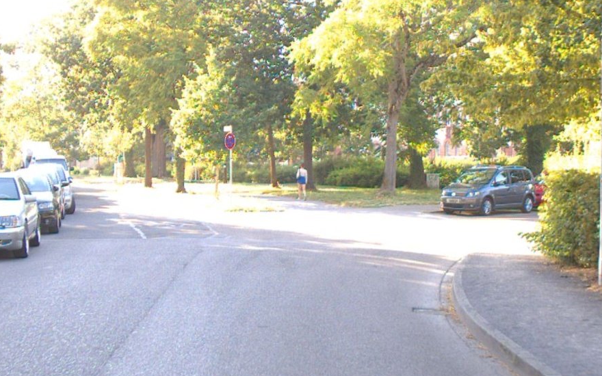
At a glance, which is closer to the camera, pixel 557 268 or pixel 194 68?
pixel 557 268

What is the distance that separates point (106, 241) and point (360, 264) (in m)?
6.96

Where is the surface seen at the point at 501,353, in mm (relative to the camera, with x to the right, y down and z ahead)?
(1785, 1411, 9934)

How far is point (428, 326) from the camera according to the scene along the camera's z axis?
11666 mm

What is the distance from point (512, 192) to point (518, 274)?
81.1 ft

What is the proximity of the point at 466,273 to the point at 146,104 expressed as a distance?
1861 inches

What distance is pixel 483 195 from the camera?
38.7 meters

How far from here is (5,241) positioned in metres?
18.4

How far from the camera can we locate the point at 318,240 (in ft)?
77.7

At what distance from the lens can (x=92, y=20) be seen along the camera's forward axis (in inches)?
2715

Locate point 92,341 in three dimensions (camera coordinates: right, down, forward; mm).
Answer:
(-1836, 1285, 9701)

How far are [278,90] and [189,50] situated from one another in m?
5.56

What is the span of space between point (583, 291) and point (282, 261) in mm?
6219

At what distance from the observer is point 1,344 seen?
970cm

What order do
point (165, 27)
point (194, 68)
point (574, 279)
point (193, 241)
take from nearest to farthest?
1. point (574, 279)
2. point (193, 241)
3. point (194, 68)
4. point (165, 27)

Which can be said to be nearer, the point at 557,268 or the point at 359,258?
the point at 557,268

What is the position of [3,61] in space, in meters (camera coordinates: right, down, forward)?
(-11.14, -4.54, 40.99)

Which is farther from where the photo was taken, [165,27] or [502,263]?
[165,27]

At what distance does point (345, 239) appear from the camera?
79.5ft

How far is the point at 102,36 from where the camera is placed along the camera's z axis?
61.9 meters

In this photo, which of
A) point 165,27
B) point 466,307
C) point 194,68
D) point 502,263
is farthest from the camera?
point 165,27

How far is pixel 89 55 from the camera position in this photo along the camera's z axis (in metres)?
61.9

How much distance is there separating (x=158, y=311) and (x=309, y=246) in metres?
10.4
